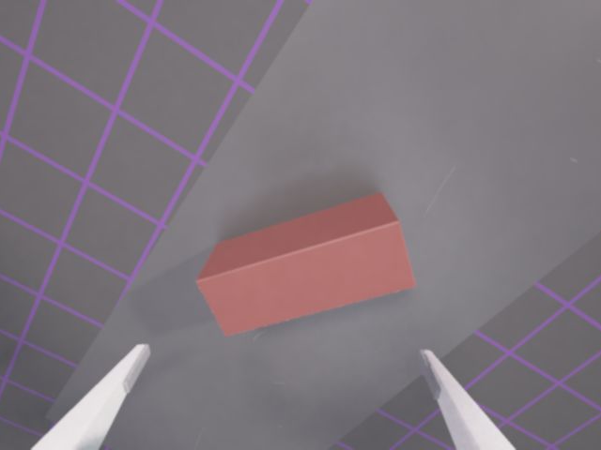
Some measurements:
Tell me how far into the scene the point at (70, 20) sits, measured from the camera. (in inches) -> 6.6
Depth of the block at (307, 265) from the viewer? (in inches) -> 6.6
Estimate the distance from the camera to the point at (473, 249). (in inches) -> 8.3
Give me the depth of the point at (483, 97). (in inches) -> 7.0
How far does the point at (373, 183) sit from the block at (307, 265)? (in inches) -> 2.5
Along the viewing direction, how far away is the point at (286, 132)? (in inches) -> 7.3
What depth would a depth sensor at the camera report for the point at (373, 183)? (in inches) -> 7.7
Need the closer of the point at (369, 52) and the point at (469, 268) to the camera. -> point at (369, 52)
